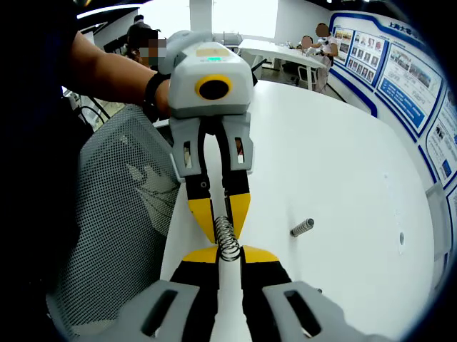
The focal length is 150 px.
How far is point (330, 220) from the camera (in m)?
0.231
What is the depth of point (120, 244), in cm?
15.6
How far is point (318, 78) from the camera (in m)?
1.677
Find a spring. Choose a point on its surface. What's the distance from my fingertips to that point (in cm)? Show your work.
Where the fingertips would meet: pixel (235, 245), depth ≈ 12.5 cm
Spring: pixel (227, 242), depth ≈ 12.0 cm
Forward = object depth − fingertip depth = 12.0 − 12.5 = -0.5 cm
Right of the fingertips ≈ -0.7 cm
Down from the fingertips ≈ -0.5 cm
Straight-line distance = √(forward² + right² + down²) = √((-0.5)² + (-0.7)² + (-0.5)²) = 1.0 cm
